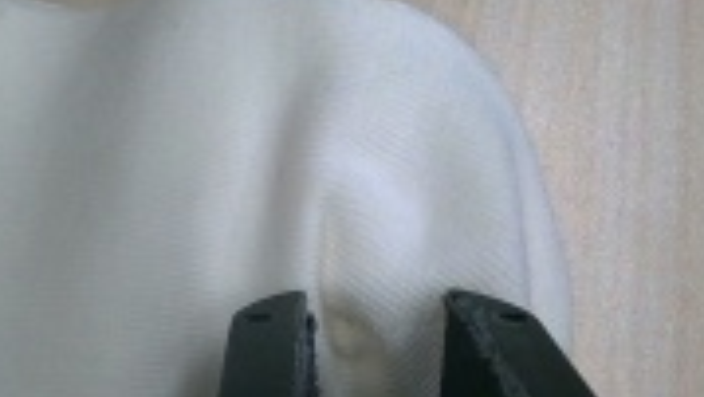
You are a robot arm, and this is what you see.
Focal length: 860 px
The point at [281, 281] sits 9 cm from the camera.
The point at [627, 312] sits 13 cm from the camera.
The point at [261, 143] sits 10 cm from the camera.
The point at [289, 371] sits 8 cm from the camera.
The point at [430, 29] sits 11 cm from the camera.
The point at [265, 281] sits 10 cm from the camera.
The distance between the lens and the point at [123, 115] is 10 cm.
